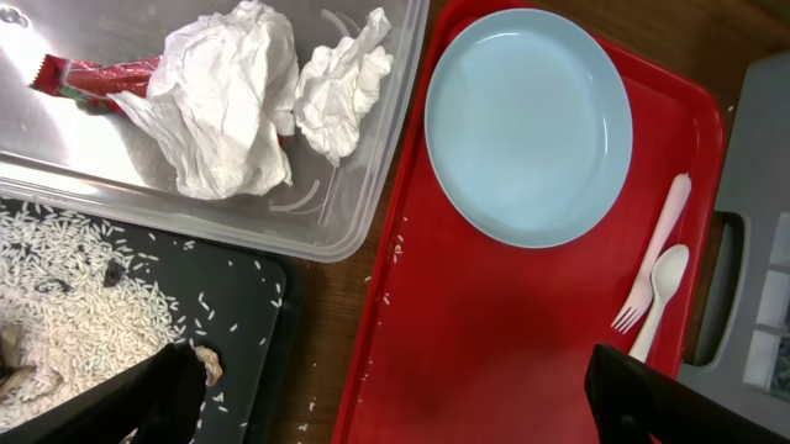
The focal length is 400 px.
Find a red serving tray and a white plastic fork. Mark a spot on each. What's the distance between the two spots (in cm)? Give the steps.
Red serving tray: pixel (489, 315), depth ≈ 32.2 cm
White plastic fork: pixel (640, 296), depth ≈ 35.1 cm
Difference in the image plane ≈ 14.1 cm
Depth difference = 35.1 - 32.2 = 2.9 cm
Straight-line distance = sqrt(difference in the image plane^2 + depth difference^2) = sqrt(14.1^2 + 2.9^2) = 14.4 cm
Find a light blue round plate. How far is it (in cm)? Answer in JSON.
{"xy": [531, 136], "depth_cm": 32.8}
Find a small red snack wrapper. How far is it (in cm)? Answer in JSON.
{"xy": [80, 80], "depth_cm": 22.5}
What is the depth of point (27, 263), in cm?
23.6
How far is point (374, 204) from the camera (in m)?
0.193
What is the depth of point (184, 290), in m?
0.260
